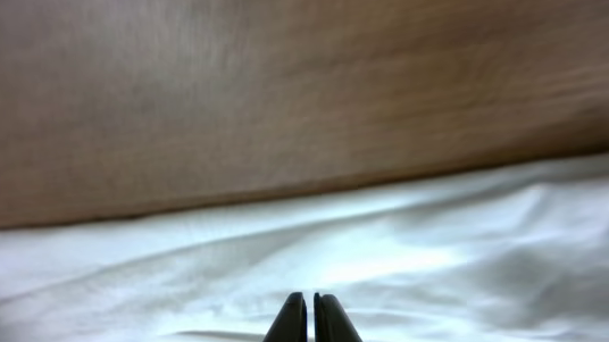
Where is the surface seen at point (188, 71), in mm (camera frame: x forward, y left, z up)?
(129, 40, 34)

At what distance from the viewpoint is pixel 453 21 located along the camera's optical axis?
0.099 m

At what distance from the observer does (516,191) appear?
0.115 meters

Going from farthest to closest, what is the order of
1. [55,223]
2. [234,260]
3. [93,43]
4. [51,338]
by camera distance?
[51,338], [55,223], [234,260], [93,43]

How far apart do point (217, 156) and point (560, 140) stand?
115 mm

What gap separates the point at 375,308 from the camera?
0.512ft

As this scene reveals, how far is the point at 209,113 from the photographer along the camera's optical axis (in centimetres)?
13.4

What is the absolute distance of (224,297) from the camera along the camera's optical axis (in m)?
0.179

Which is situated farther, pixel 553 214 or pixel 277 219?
pixel 277 219

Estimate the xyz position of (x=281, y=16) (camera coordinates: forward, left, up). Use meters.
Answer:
(0.112, 0.007, 0.047)

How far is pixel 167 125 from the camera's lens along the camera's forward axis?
0.142 metres

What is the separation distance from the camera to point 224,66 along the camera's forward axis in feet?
0.409

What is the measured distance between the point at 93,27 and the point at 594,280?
19.5 centimetres

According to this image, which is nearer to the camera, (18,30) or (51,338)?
(18,30)

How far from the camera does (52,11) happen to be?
0.437 feet

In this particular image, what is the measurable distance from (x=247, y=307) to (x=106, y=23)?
0.436ft

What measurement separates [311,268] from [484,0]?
114mm

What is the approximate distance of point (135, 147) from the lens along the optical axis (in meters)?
0.152

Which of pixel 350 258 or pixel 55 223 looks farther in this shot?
pixel 55 223

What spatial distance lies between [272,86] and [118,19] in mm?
58

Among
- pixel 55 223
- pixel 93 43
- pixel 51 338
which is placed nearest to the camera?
pixel 93 43

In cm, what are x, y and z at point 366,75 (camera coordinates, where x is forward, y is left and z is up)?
(11.3, -1.9, 2.9)

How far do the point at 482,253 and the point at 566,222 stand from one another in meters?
0.029
